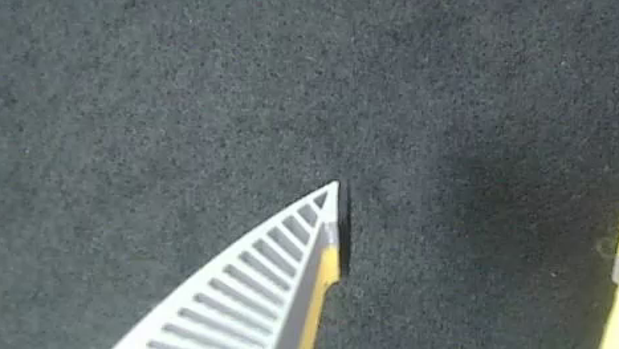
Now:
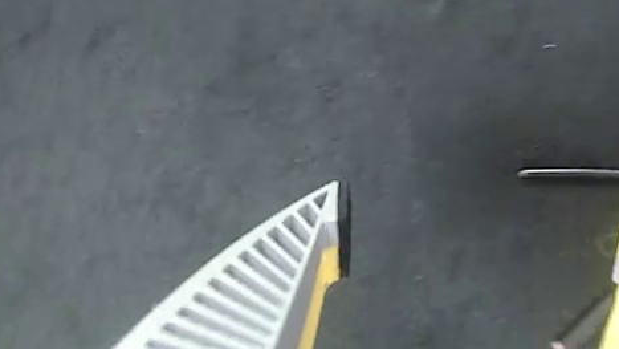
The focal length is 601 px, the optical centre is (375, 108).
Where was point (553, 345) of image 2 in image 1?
out of view
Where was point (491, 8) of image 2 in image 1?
out of view
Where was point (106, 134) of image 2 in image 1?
[270, 58]
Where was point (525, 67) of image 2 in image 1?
out of view
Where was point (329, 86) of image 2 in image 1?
[514, 67]
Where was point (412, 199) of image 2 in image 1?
[568, 202]
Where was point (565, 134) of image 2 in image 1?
out of view
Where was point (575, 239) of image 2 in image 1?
out of view
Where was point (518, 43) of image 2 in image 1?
out of view
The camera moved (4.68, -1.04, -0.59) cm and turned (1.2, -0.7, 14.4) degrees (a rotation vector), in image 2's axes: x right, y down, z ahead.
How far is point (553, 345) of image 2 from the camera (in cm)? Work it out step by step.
Same point in image 1: out of view, so can't triangulate
Estimated depth: about 16.1 cm
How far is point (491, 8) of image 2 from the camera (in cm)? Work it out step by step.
Same point in image 1: out of view, so can't triangulate
Estimated depth: about 15.5 cm
